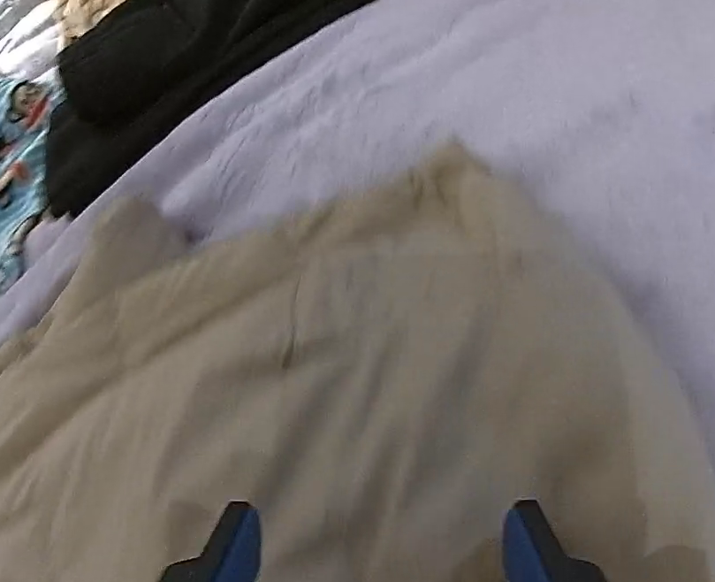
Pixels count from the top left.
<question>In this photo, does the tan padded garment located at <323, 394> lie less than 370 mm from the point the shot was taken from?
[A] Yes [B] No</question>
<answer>A</answer>
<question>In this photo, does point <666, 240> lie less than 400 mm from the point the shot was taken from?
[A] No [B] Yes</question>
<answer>B</answer>
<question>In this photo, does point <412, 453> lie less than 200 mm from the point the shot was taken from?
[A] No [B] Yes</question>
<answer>B</answer>
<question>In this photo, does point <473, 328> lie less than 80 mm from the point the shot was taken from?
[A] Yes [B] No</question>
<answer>B</answer>
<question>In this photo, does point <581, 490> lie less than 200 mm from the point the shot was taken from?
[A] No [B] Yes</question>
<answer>B</answer>
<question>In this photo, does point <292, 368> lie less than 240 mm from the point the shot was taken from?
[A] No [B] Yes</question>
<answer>B</answer>
